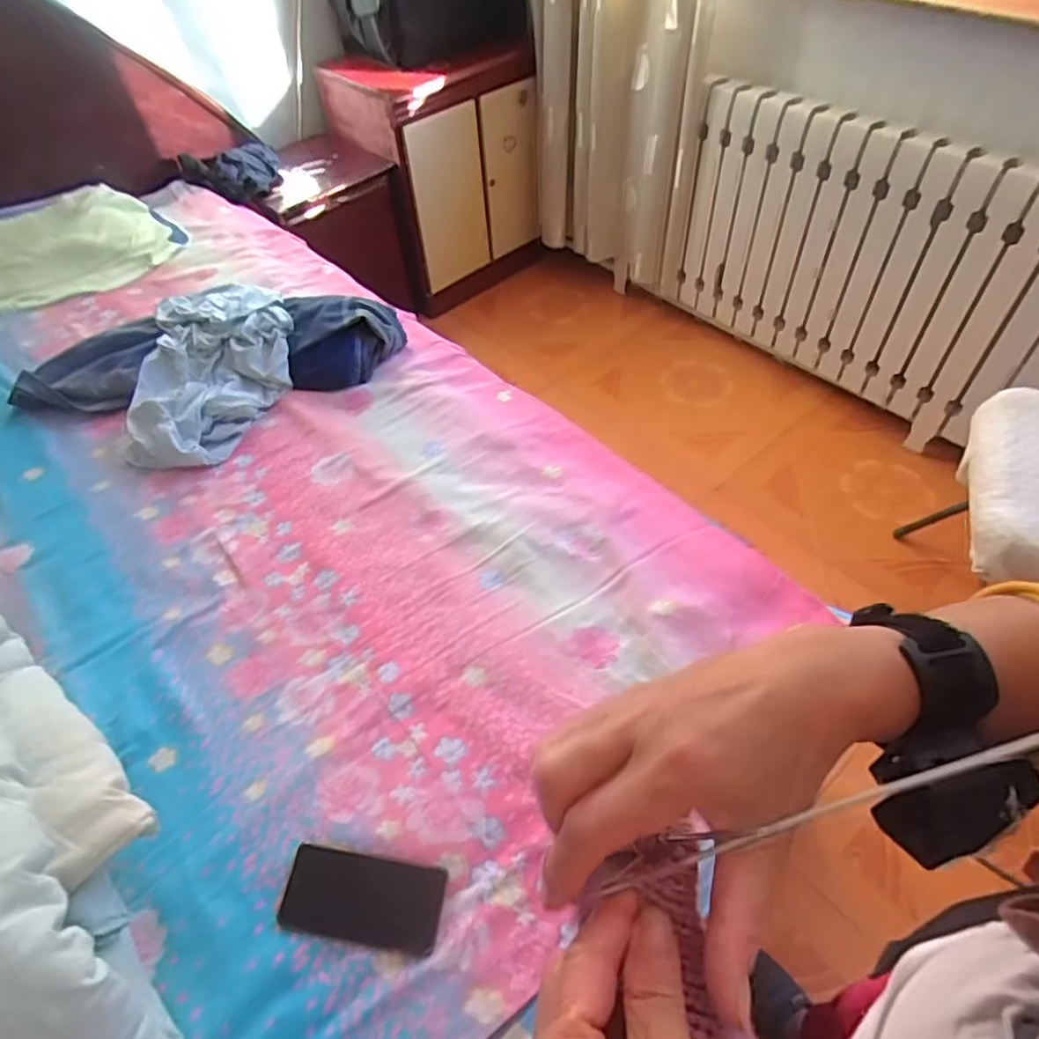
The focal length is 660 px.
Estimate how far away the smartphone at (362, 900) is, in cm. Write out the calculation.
Edges: (286, 884), (441, 915)
Physical span across the view ≈ 16.1 cm
Span in pixels = √((441 - 286)² + (915 - 884)²) = 158 px
Distance from the camera = focal length · physical span / span in pixels = 660 · 16.1 / 158 = 67.3 cm
